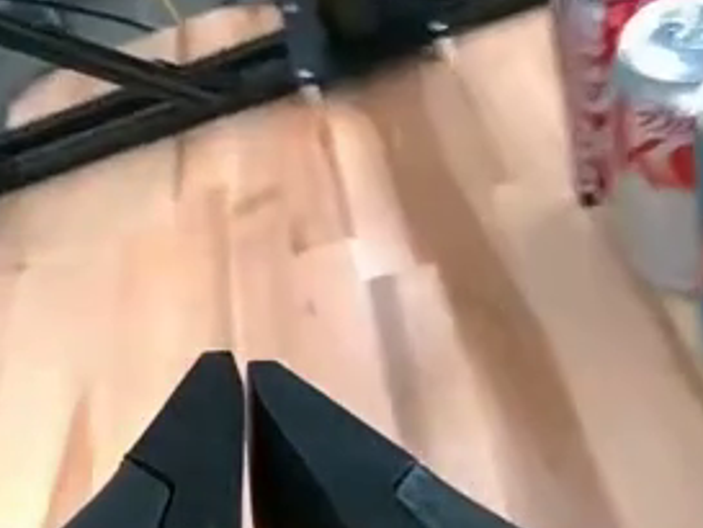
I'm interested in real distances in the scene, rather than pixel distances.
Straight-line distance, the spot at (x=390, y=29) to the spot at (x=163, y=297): 27.8 cm.
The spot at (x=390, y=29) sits 66.8 cm from the camera.
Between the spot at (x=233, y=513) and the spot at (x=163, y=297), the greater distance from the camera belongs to the spot at (x=163, y=297).
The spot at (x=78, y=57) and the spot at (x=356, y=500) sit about 64.8 cm from each other.
